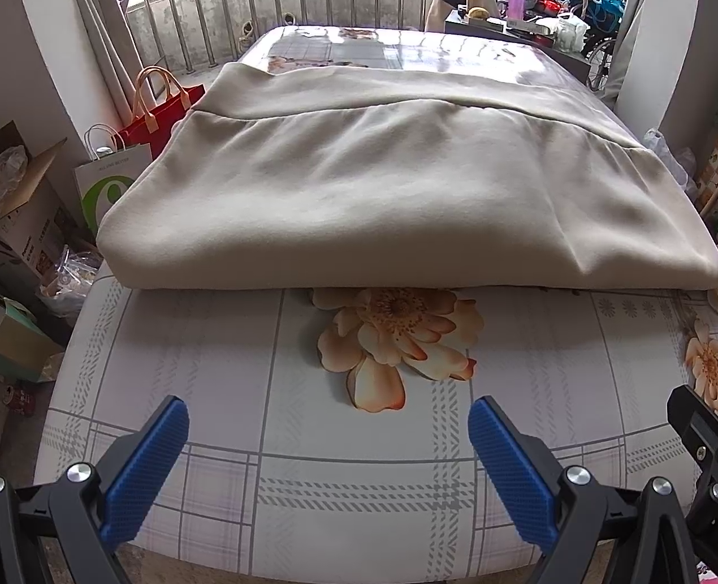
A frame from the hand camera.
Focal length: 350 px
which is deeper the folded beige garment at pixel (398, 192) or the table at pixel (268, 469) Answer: folded beige garment
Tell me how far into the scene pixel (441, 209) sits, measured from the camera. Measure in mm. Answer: 175
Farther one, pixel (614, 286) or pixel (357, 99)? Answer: pixel (357, 99)
